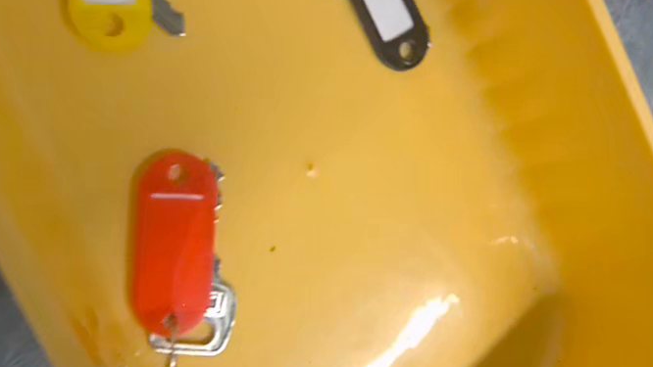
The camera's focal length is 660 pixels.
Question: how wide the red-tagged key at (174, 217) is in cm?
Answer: 2.2 cm

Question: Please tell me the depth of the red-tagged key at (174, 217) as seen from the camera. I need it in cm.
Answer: 19.1 cm

